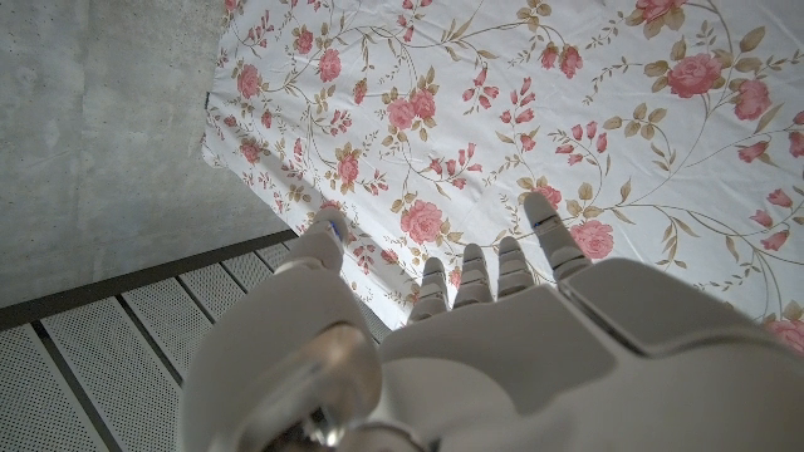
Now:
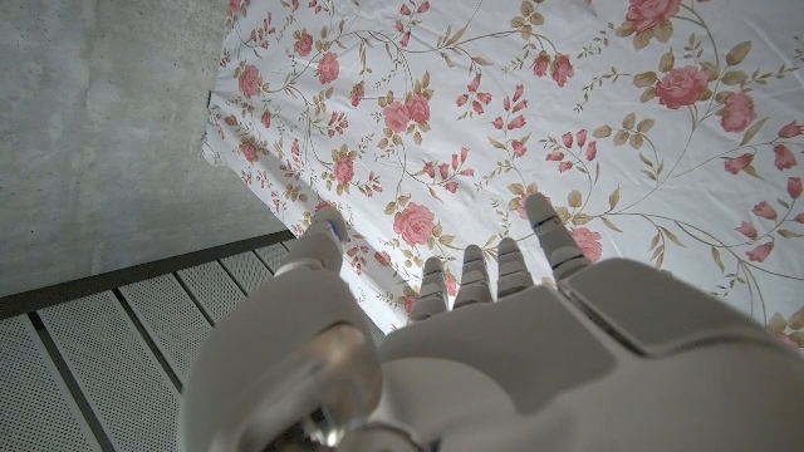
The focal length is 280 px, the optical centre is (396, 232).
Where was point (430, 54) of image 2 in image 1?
[434, 49]
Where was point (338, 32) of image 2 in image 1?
[339, 28]
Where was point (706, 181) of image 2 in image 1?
[720, 170]
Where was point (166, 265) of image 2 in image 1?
[168, 269]
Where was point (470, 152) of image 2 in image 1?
[477, 147]
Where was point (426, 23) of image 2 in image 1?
[430, 17]
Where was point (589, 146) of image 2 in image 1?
[600, 138]
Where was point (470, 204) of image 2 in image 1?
[478, 199]
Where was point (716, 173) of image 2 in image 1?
[730, 162]
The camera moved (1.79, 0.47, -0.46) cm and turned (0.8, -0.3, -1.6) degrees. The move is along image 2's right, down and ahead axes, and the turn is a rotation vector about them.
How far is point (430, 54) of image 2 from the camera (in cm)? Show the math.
In image 1: (434, 49)
Lens distortion: small, but non-square pixels can throw off triangulation
Estimated depth ≈ 51.8 cm
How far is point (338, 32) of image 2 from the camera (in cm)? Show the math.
In image 1: (339, 28)
Lens distortion: small, but non-square pixels can throw off triangulation
Estimated depth ≈ 60.5 cm
